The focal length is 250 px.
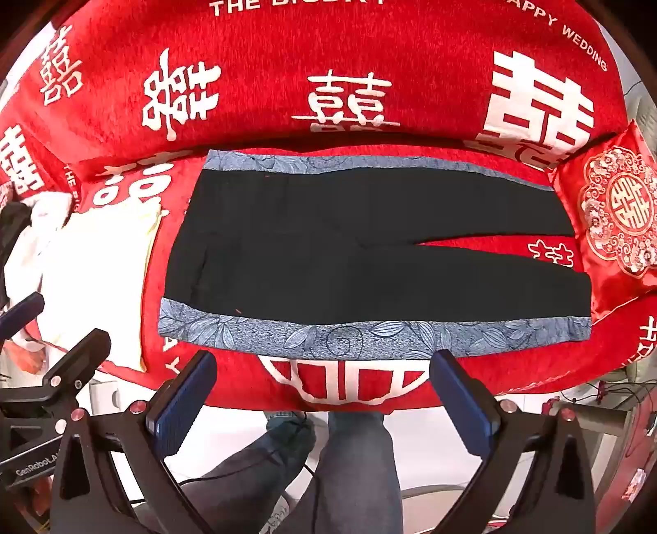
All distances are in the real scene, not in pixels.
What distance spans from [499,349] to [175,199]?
27.81 inches

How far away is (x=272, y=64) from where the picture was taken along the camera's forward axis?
1.149 ft

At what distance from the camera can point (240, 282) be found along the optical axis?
15.28 inches

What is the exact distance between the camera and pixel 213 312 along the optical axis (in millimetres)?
378

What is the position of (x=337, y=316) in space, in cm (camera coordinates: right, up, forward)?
(2.1, -5.5, 36.9)

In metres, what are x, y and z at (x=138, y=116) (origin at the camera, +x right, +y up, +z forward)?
(-0.434, 0.382, 0.380)

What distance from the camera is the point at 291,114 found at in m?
0.431

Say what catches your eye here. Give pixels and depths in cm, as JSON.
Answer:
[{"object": "fuzzy red sofa", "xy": [349, 62], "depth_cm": 34.8}]

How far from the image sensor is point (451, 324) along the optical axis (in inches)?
13.94

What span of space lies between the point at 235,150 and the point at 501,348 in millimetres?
662

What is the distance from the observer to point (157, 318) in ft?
1.305

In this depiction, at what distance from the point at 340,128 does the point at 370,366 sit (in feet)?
1.496

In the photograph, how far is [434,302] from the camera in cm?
36.6

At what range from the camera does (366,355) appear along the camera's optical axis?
0.360 meters

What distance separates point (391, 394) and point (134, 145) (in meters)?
0.799
